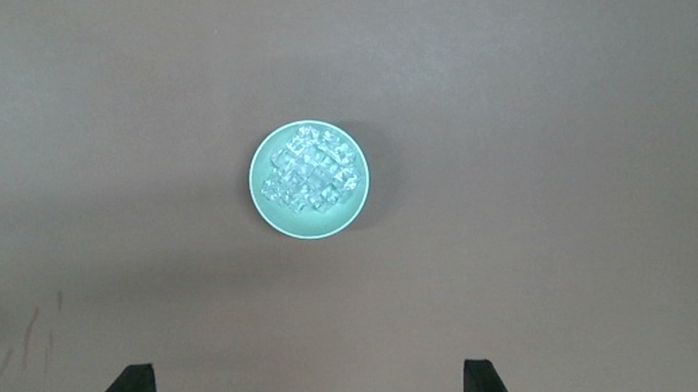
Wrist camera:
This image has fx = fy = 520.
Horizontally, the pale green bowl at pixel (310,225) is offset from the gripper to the left.
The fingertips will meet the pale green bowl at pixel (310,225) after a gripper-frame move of 1.0 inches to the left, 1.7 inches down and 17.5 inches forward.
